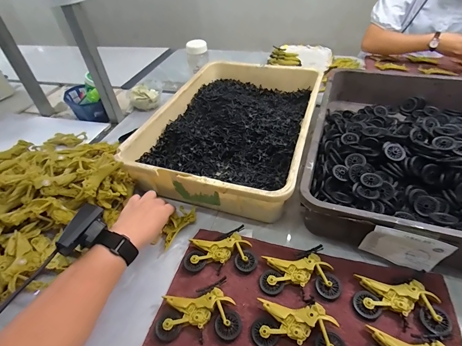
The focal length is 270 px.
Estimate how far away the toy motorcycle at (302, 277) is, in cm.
41.3
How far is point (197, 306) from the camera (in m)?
0.370
